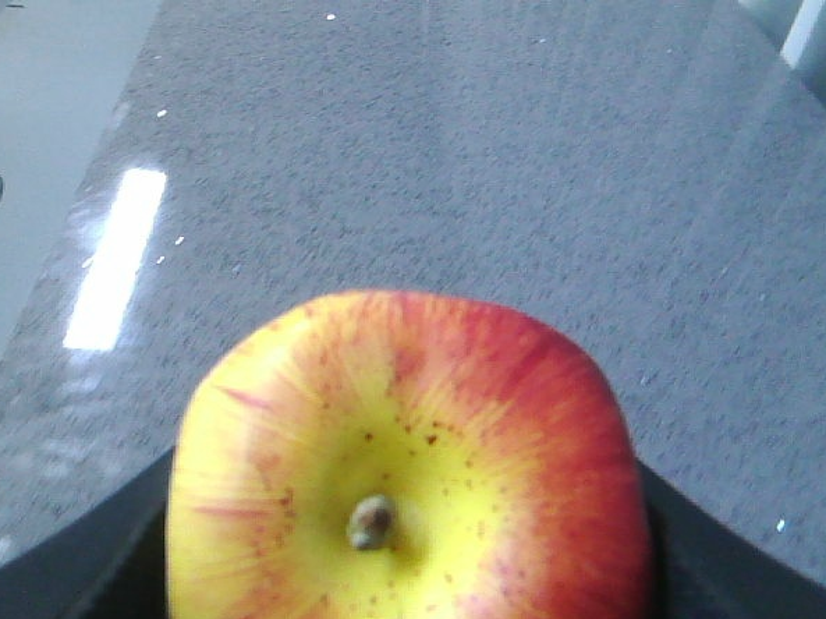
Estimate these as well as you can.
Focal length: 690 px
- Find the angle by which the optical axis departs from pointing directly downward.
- 43°
